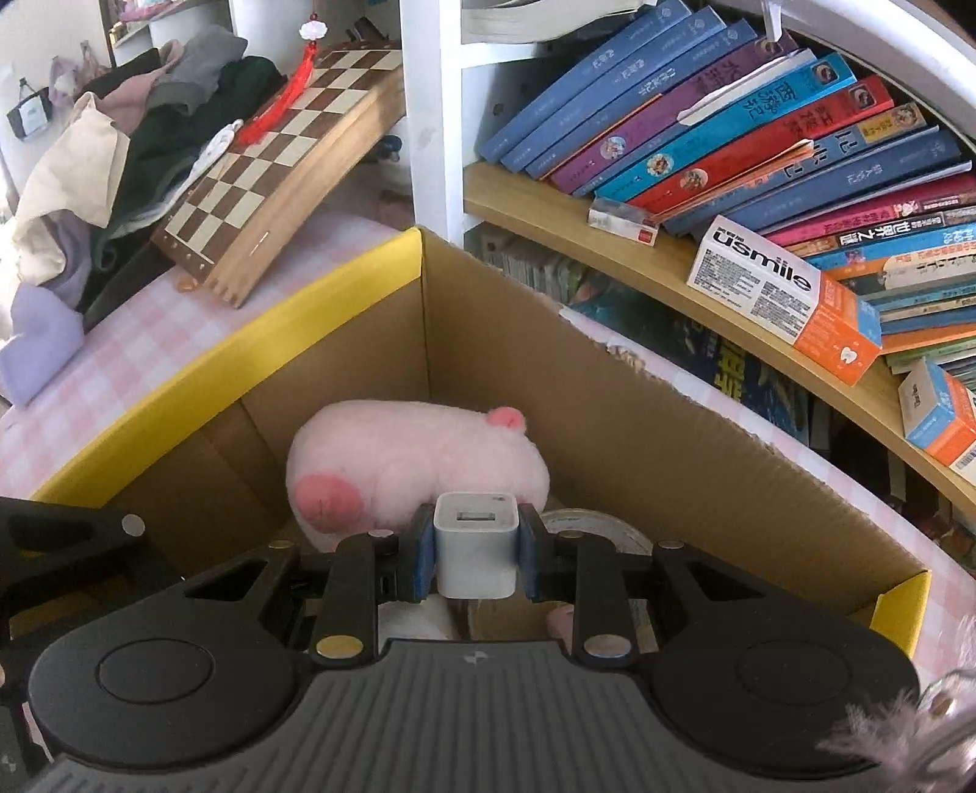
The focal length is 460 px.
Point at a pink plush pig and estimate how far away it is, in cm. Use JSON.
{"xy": [415, 463], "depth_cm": 16.1}
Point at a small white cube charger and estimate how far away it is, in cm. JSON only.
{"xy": [476, 552], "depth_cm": 12.5}
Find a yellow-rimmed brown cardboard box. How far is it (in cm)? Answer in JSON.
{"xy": [609, 390], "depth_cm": 15.3}
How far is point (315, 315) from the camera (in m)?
0.161
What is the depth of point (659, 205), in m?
0.309
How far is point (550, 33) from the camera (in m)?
0.225
